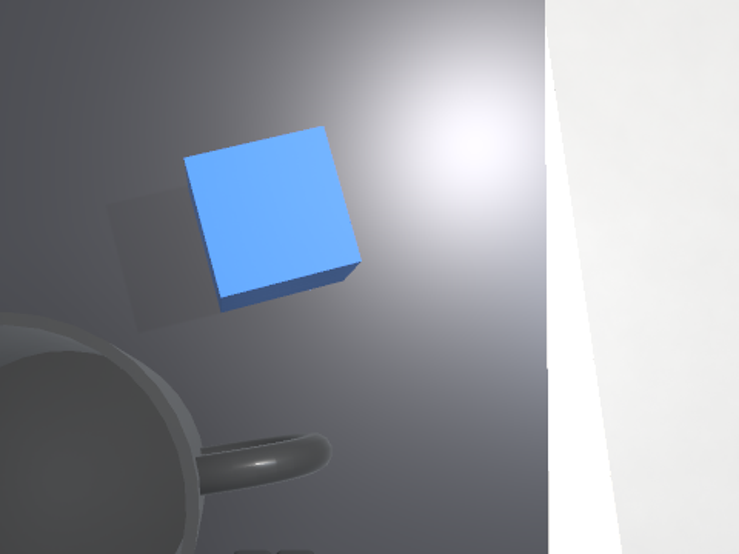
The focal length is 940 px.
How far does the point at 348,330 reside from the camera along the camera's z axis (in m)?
0.326

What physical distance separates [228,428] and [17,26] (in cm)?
15.7

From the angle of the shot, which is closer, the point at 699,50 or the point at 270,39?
the point at 270,39

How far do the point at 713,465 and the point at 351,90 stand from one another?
2.734 feet

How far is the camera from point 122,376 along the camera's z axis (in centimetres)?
30.8

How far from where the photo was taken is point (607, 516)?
0.333 meters

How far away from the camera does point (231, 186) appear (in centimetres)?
28.2

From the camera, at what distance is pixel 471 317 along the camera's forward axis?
1.095 feet

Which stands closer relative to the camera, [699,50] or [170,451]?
[170,451]

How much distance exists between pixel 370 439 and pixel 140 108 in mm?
140

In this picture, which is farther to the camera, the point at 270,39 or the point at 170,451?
the point at 270,39

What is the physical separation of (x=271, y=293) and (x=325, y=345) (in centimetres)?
3.2

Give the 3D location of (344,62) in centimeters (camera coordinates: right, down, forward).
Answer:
(-0.9, -7.8, 34.0)

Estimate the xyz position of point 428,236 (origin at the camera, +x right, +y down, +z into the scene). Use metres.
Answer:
(0.021, -0.015, 0.336)

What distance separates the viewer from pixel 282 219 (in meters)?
0.284

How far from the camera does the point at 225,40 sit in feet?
1.096

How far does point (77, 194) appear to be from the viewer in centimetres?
31.8

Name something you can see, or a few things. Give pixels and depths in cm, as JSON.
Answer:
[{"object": "block", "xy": [271, 217], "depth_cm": 28.3}]
